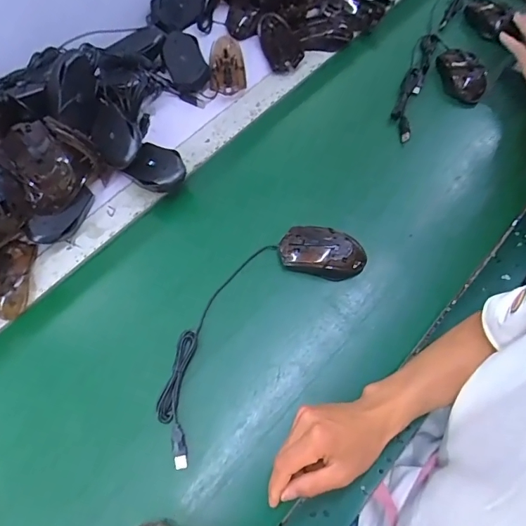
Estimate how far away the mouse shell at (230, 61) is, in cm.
70.5
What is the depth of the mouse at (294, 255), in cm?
52.6
